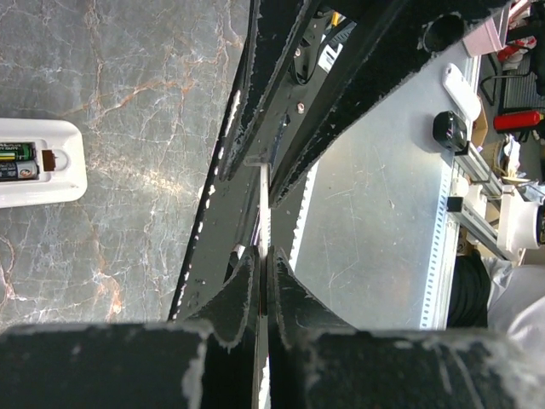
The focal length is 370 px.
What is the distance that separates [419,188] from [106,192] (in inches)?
19.54

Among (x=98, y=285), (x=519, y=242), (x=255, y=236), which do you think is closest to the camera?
(x=98, y=285)

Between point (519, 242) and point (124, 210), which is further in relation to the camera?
point (519, 242)

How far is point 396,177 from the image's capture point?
54.2cm

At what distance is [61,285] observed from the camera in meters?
0.23

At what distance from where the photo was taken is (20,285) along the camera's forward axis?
0.22m

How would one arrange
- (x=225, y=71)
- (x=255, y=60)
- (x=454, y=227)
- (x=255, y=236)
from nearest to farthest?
(x=255, y=60) → (x=225, y=71) → (x=255, y=236) → (x=454, y=227)

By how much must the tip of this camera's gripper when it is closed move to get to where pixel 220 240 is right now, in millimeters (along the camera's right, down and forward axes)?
(-42, 13, 172)

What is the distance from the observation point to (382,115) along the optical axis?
0.51m

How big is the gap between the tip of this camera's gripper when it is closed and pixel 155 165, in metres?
0.16

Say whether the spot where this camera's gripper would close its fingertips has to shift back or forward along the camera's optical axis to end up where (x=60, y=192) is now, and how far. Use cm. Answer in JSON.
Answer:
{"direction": "forward", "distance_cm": 6.5}

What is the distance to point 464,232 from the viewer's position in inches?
32.34

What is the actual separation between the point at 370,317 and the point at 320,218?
0.581 ft

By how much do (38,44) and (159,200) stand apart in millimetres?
125

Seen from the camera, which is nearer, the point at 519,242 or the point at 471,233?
the point at 471,233

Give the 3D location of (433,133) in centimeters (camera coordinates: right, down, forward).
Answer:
(27.7, -12.2, 63.2)

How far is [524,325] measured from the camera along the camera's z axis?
2.753 ft

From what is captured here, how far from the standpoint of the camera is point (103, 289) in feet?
0.82

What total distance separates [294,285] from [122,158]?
0.20 m

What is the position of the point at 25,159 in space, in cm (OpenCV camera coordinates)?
(-13.8, -2.5, 20.3)

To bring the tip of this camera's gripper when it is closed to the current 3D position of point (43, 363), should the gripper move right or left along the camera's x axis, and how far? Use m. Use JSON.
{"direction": "left", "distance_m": 0.017}

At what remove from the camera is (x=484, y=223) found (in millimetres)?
767

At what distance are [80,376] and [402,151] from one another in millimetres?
574

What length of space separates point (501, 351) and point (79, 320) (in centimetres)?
26.3

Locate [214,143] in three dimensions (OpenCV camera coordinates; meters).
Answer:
(-0.050, -0.052, 0.315)

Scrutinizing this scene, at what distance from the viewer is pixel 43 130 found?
8.17 inches

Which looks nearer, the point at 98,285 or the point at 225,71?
the point at 98,285
